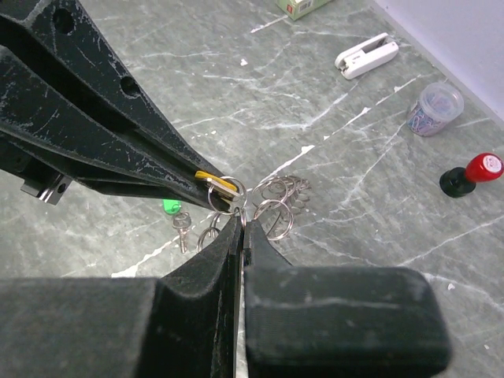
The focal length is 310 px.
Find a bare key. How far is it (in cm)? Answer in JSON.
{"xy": [181, 224], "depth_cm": 40.0}
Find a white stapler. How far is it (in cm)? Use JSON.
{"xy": [379, 50], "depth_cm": 48.7}
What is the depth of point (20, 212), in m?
0.392
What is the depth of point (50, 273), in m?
0.369
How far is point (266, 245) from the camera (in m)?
0.106
